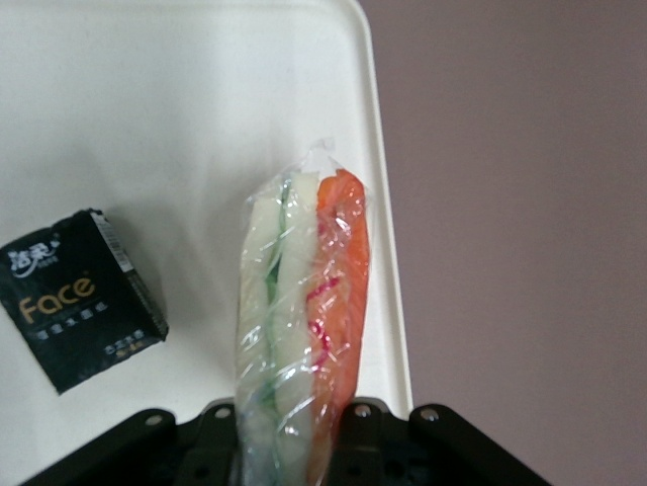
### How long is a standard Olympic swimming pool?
50 metres

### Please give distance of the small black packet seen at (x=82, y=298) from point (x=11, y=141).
0.089 m

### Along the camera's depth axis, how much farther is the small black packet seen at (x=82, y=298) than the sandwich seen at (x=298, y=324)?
0.067 m

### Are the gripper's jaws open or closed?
The jaws look open, with the wrapped item between them.

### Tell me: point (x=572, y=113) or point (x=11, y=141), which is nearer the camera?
point (x=11, y=141)

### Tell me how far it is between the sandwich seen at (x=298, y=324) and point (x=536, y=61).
0.268 m

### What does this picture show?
It shows a black gripper at a long plastic-wrapped food item with pale, green and orange layers, on a white tray beside a dark packet with the word Face on it.

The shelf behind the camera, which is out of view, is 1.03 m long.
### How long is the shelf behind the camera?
The shelf is 1.03 m long.

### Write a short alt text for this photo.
A robot gripper reaches over a white tray holding a clear-wrapped food item and a small dark packet.

